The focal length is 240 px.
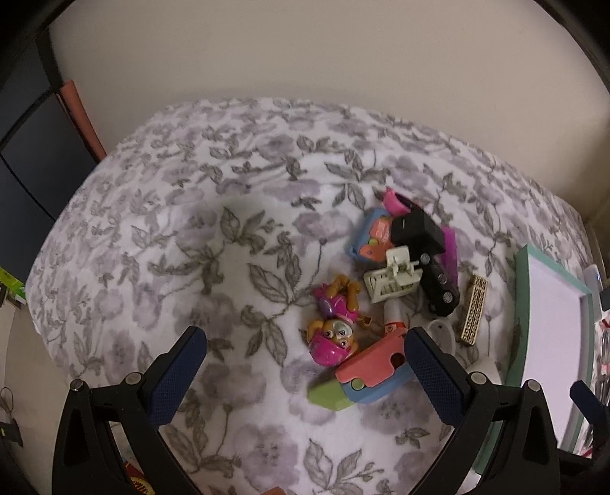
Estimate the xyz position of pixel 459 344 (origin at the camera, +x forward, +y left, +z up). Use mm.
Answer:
(192, -160, -86)

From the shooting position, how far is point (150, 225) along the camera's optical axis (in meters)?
0.28

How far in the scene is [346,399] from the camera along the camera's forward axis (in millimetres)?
163

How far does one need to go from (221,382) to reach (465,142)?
1.852 feet

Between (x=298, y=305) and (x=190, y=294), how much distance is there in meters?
0.12

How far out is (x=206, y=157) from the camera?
0.35m

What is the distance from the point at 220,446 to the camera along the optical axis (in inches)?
6.23

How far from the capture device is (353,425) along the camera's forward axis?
16.7 cm

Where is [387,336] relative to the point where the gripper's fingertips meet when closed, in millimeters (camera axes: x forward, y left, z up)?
(41, -67, -25)

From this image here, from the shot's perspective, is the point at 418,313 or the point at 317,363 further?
the point at 418,313

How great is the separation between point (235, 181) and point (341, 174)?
148mm

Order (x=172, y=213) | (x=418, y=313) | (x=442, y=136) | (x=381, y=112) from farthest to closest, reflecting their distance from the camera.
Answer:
(x=381, y=112) → (x=442, y=136) → (x=172, y=213) → (x=418, y=313)

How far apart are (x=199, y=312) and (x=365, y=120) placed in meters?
0.42

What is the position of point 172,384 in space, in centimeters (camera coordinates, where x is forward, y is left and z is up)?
(7.1, 5.1, -4.7)

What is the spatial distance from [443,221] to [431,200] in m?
0.03

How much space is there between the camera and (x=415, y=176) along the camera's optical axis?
0.964ft

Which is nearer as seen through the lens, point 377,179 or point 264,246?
point 264,246

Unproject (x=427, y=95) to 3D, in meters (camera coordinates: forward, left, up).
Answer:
(0.323, -0.242, 0.325)

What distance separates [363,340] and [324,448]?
11.0 centimetres

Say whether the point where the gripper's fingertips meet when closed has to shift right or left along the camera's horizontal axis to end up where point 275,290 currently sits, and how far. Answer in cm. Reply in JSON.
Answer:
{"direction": "left", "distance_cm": 2.8}

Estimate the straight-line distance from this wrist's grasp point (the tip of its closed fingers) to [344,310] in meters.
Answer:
0.07

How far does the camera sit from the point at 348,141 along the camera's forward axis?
1.122 feet

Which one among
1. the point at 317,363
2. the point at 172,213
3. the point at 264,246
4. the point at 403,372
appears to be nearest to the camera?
the point at 403,372

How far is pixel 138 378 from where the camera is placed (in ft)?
0.20

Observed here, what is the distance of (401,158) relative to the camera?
30.9cm

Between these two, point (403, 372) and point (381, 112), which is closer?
point (403, 372)

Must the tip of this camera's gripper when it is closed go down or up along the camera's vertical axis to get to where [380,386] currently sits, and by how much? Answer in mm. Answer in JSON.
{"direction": "down", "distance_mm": 60}
